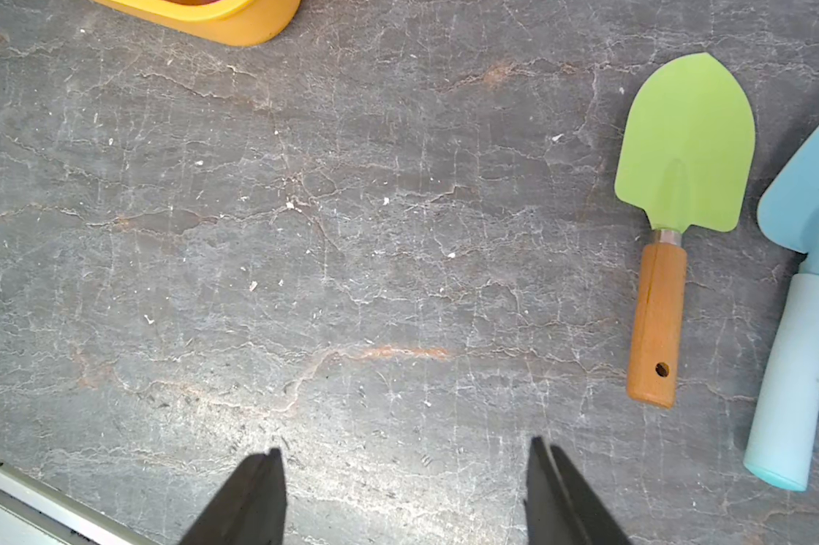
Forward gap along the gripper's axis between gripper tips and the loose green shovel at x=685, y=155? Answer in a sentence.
Looking down the gripper's axis, the fingertips are behind the loose green shovel at x=685, y=155 by 21.2 cm.
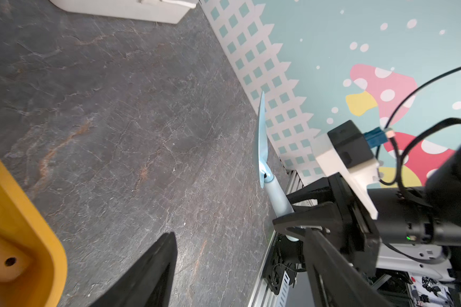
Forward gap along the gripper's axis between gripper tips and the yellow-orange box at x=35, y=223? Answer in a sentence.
Looking down the gripper's axis, the fingertips are behind the yellow-orange box at x=35, y=223 by 4.3 cm.
